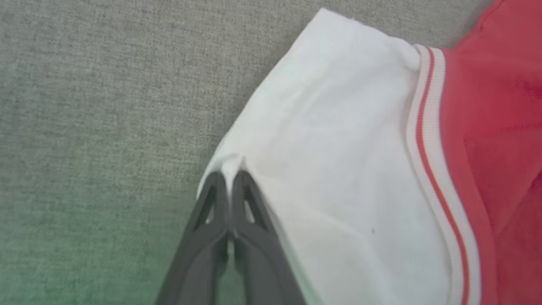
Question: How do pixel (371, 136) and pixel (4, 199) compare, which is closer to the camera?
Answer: pixel (4, 199)

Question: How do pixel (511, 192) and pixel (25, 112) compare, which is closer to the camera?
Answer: pixel (25, 112)

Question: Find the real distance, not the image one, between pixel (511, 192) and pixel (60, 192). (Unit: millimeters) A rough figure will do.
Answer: 182

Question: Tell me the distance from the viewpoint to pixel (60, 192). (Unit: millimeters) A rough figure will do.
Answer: 95

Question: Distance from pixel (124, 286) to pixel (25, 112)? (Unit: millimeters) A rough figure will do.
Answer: 64

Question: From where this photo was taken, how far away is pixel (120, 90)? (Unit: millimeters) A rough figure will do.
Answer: 106

